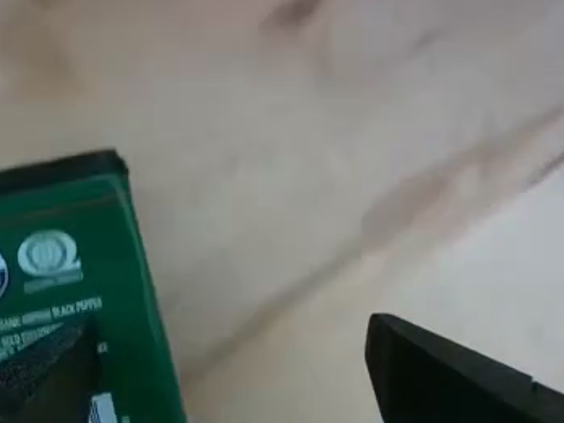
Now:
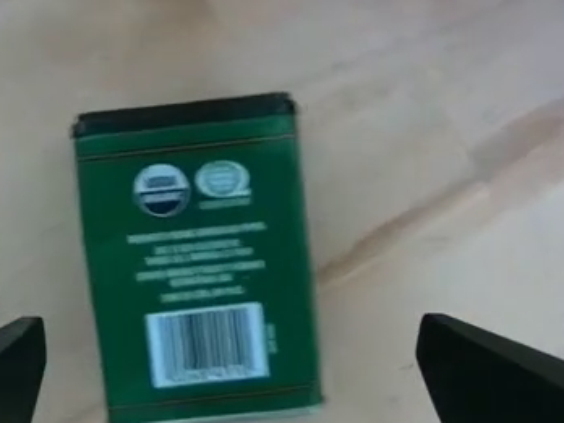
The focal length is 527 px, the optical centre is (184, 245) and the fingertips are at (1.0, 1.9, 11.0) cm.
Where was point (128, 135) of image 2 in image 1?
out of view
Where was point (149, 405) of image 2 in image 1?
out of view
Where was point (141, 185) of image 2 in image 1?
out of view
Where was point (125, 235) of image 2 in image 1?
out of view
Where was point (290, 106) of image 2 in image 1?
[119, 164]
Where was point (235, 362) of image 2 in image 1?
out of view
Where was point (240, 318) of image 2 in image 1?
[86, 415]
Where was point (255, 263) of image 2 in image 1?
[95, 347]
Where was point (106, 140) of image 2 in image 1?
out of view
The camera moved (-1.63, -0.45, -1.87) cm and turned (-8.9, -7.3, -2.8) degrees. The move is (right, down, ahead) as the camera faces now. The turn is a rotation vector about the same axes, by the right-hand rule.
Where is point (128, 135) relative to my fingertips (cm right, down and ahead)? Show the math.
In image 1: out of view, so can't triangulate
Depth ~ 12.4 cm
Right of the camera = (x - centre x) * depth / focal length = (128 - 184) * 12.4 / 527 = -1.3 cm
Down from the camera = (y - centre y) * depth / focal length = (135 - 245) * 12.4 / 527 = -2.6 cm
Offset = (right, down, depth) - fingertips = (-1.3, -2.6, 12.4) - (1.0, 1.9, 11.0) = (-2.3, -4.5, 1.4) cm
Is that point where the fingertips would close? no
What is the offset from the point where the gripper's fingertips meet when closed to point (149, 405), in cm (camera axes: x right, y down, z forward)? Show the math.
In image 1: out of view, so can't triangulate
Depth ~ 12.8 cm
Right of the camera = (x - centre x) * depth / focal length = (149 - 184) * 12.8 / 527 = -0.9 cm
Down from the camera = (y - centre y) * depth / focal length = (405 - 245) * 12.8 / 527 = 3.9 cm
Offset = (right, down, depth) - fingertips = (-0.9, 3.9, 12.8) - (1.0, 1.9, 11.0) = (-1.9, 2.0, 1.8) cm
Is that point where the fingertips would close? no
